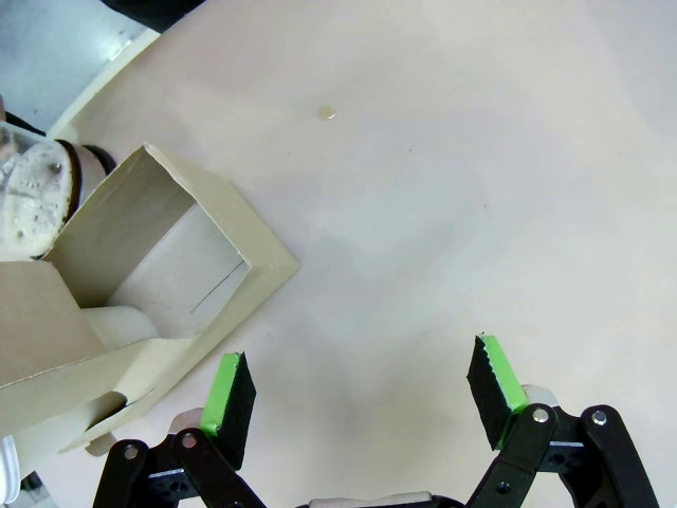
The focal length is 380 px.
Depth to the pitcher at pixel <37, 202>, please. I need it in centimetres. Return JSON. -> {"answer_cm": 19.2}
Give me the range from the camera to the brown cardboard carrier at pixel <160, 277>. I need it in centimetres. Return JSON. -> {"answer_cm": 25.8}
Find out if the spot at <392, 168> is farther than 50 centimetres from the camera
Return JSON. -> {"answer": false}
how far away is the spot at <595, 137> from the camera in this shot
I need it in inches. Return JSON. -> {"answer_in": 8.6}
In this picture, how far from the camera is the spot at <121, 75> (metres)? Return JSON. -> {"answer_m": 0.275}
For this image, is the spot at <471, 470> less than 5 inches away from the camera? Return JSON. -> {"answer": false}
